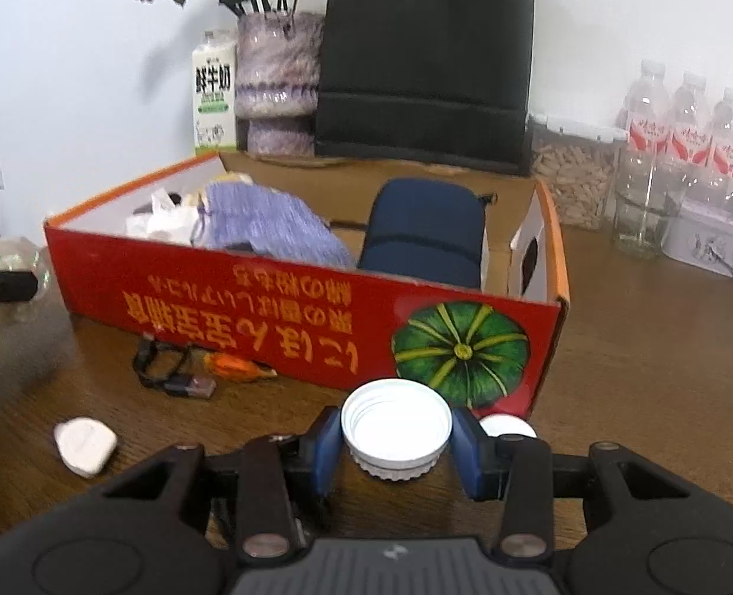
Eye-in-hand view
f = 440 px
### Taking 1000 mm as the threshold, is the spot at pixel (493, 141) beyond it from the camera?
no

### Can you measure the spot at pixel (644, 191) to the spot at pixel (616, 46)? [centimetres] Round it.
approx 22 cm

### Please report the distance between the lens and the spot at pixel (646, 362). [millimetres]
Around 246 mm.

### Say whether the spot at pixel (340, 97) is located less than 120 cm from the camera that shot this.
yes

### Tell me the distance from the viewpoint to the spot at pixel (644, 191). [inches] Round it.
Depth: 16 in.

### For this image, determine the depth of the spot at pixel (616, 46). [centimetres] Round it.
The depth is 44 cm.

